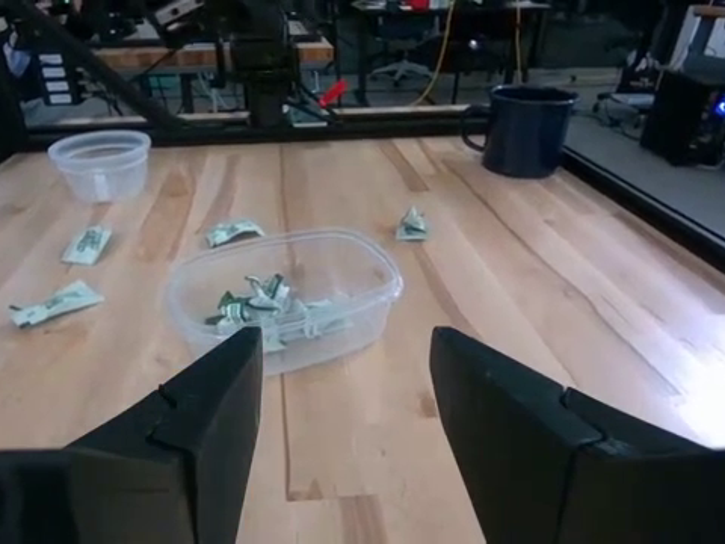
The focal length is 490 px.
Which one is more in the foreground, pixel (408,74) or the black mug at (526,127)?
the black mug at (526,127)
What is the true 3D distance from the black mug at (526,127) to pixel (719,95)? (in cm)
278.1 centimetres
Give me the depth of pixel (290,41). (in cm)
64.8 centimetres
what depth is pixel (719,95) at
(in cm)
269.4 centimetres
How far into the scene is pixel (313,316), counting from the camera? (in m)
0.286 metres
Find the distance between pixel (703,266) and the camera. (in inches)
17.1 inches
